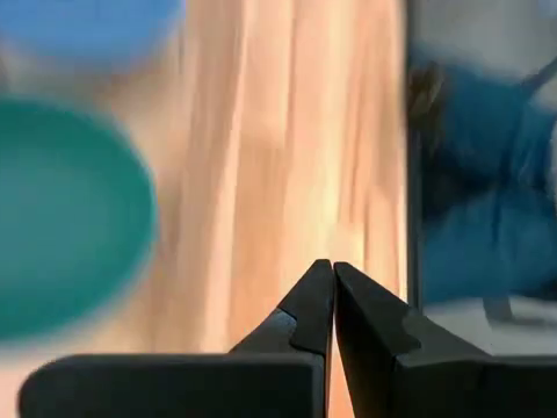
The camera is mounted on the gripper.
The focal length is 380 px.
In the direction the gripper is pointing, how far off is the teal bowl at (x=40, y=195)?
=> around 5.4 in
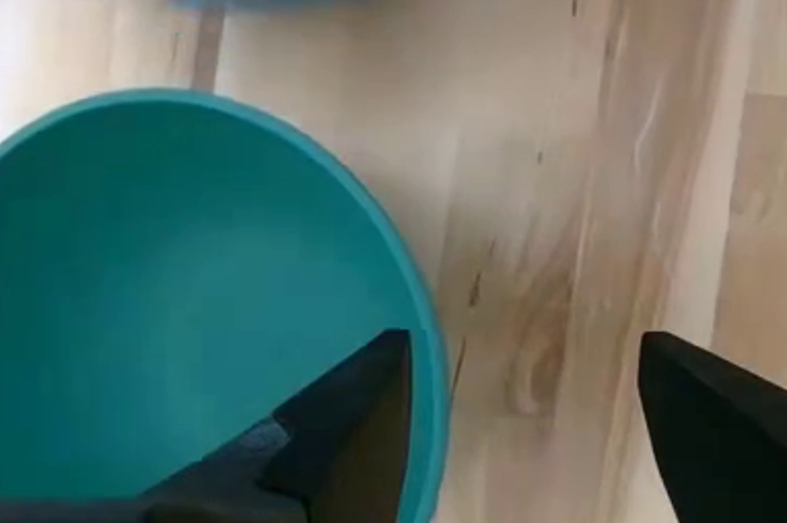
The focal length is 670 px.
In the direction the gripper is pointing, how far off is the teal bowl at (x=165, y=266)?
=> around 4.2 in
